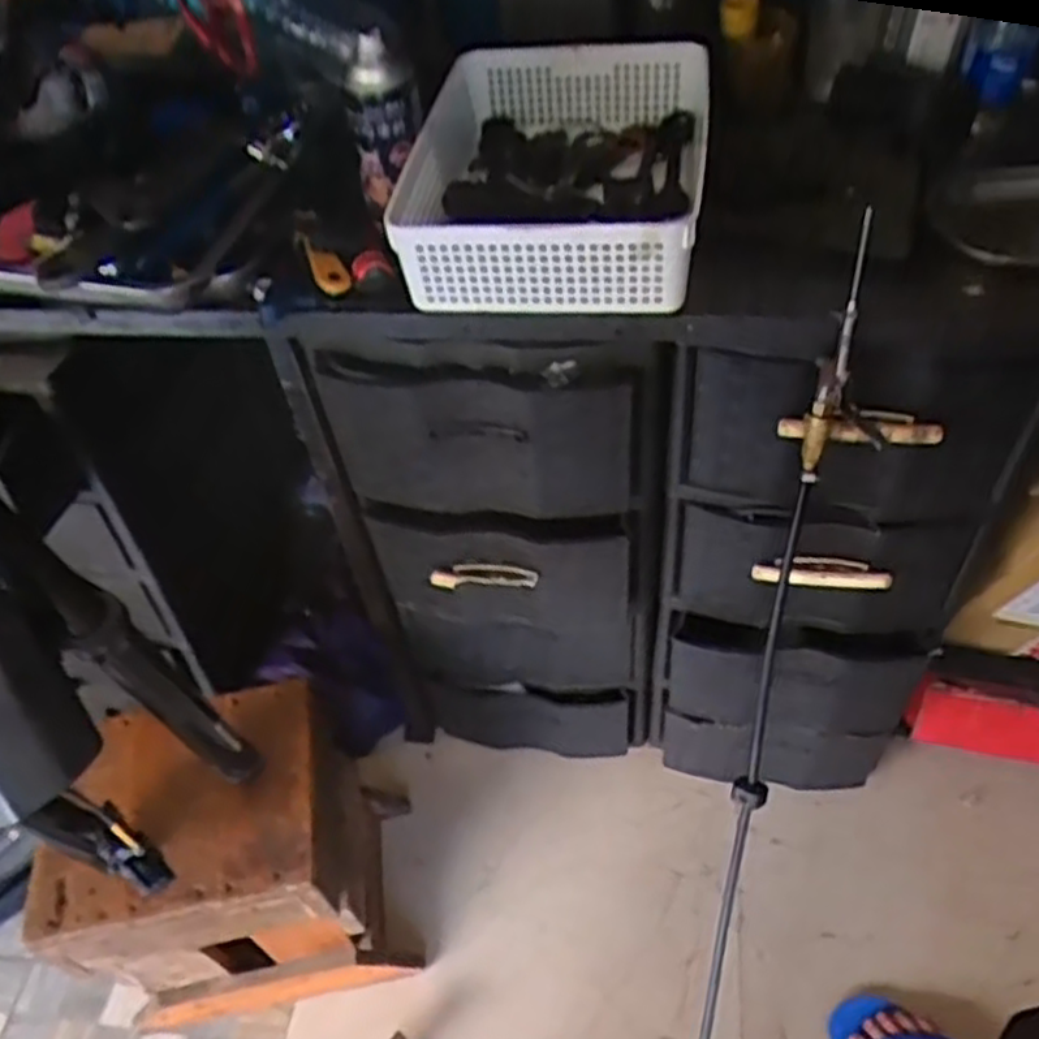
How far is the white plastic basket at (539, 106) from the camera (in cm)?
82.0
